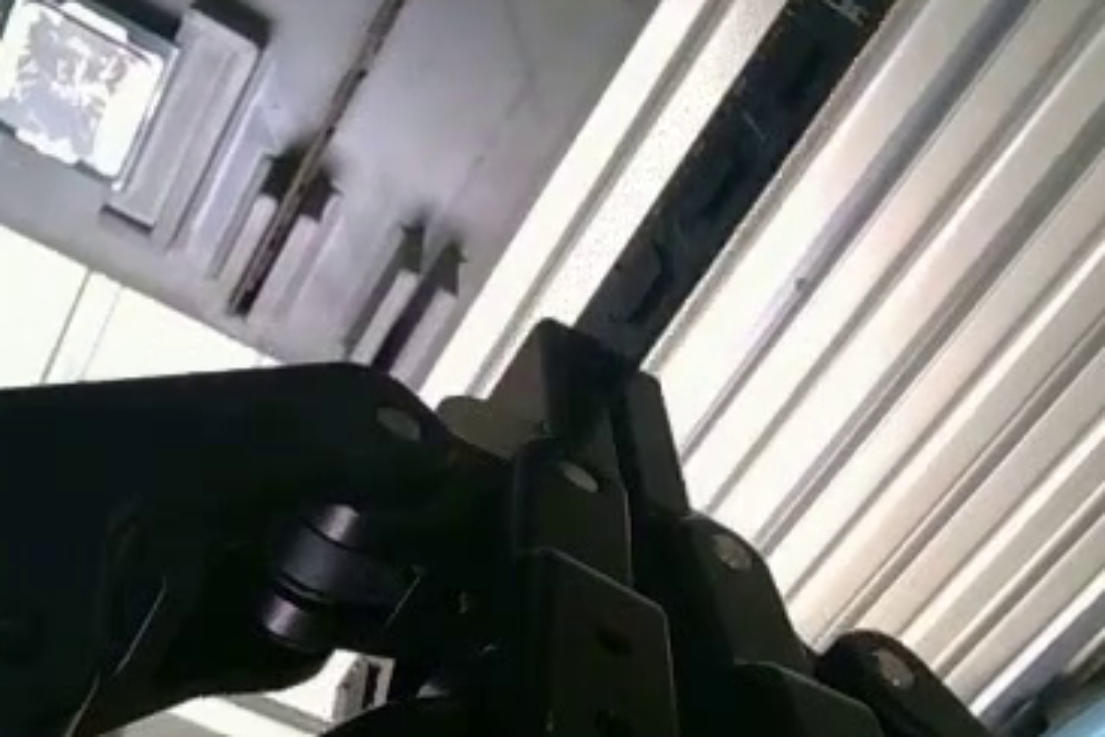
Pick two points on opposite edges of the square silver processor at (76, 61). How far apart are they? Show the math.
Physical size ≈ 3.5 cm
Opposite edges: (33, 150), (103, 9)
Size in the image = √((103 - 33)² + (150 - 9)²) = 157 px
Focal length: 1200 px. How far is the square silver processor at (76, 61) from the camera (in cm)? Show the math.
Distance = focal length · physical size / size in the image = 1200 · 3.5 / 157 = 26.8 cm
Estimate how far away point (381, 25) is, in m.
0.268
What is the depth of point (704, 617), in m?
0.111
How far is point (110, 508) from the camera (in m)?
0.085
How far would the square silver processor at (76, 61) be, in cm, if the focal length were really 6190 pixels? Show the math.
Distance = focal length · physical size / size in the image = 6190 · 3.5 / 157 = 138.0 cm
